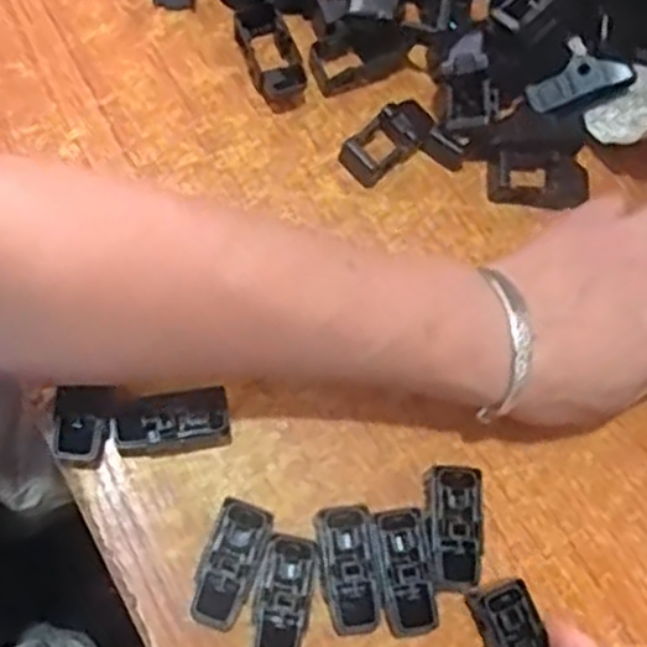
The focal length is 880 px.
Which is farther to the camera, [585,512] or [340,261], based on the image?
[585,512]

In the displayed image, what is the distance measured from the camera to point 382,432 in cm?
40.2

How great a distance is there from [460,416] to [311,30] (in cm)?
20.9

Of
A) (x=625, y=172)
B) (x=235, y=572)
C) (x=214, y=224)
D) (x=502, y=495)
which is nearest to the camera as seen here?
(x=214, y=224)

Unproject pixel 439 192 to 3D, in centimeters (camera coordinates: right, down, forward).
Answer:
(5.7, -6.5, 43.8)

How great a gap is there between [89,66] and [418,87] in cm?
16.5

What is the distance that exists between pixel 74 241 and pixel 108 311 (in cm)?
2.7

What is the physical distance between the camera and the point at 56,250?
0.282 meters

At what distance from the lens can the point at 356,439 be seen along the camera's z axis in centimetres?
39.9

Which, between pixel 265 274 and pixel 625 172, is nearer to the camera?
pixel 265 274

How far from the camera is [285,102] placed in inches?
17.16

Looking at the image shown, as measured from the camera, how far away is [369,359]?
1.096 ft

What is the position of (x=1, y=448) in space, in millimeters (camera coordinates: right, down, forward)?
(-170, 66, 453)

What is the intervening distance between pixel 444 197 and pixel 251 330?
161 mm

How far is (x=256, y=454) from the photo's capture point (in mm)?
391

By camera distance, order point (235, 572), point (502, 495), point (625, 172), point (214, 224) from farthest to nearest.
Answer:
point (625, 172)
point (502, 495)
point (235, 572)
point (214, 224)

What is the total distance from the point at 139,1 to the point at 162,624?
300mm

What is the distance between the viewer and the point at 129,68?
1.411 feet

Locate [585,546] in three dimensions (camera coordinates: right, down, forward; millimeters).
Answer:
(116, 99, 402)

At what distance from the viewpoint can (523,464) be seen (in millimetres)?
409

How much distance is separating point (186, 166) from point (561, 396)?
0.202 metres

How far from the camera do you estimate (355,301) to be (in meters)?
0.331

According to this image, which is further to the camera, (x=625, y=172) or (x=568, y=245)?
(x=625, y=172)
